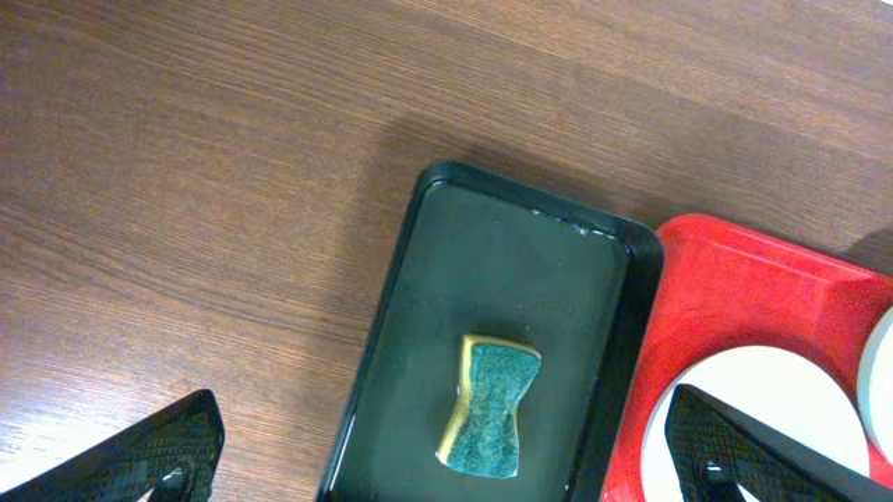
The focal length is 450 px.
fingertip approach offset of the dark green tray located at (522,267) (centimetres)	24
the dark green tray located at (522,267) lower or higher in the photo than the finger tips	higher
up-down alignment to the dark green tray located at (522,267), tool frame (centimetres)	9 down
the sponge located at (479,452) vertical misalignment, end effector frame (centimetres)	19 down
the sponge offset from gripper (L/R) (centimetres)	2 to the right
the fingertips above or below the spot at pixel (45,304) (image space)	below
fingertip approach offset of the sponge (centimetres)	15
